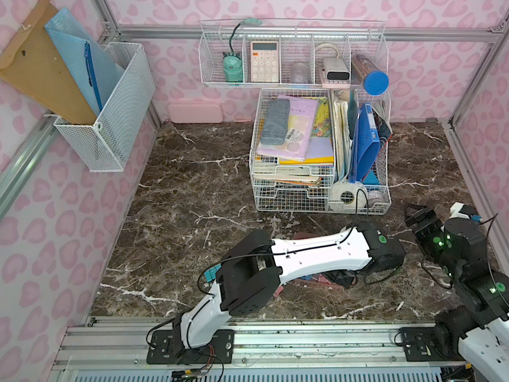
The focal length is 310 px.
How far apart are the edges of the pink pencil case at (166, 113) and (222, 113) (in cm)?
21.6
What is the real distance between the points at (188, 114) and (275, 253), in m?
0.856
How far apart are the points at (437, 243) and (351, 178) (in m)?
0.316
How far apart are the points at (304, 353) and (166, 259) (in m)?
0.448
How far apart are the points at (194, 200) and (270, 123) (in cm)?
37.4
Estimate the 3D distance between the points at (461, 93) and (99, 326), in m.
1.360
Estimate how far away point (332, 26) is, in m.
0.972
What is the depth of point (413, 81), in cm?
113.1
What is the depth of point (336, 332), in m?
0.781
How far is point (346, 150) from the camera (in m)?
0.904
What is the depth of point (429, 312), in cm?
79.7
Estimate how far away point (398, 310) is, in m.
0.803
